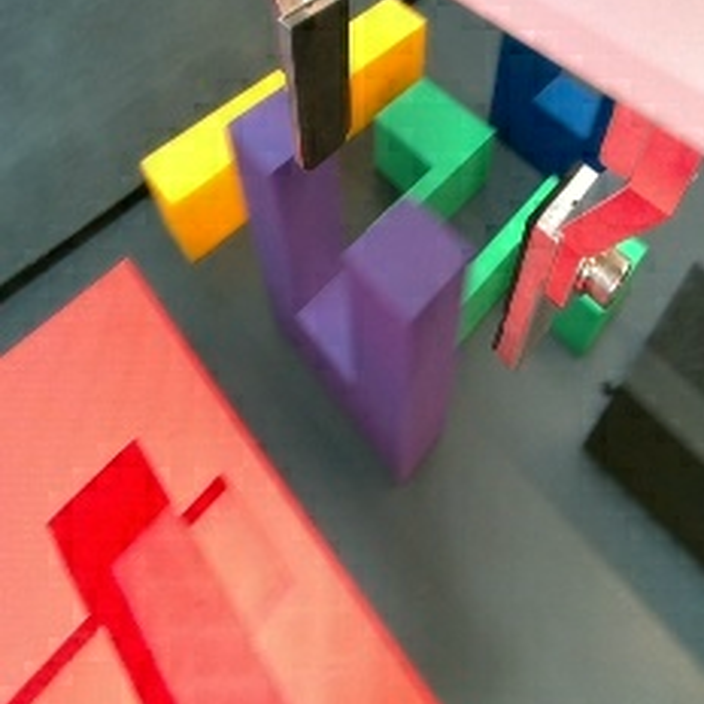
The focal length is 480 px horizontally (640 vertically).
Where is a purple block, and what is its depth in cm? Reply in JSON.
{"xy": [298, 232], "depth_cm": 19.7}
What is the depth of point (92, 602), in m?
0.16
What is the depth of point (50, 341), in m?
0.19
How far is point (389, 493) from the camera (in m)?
0.22
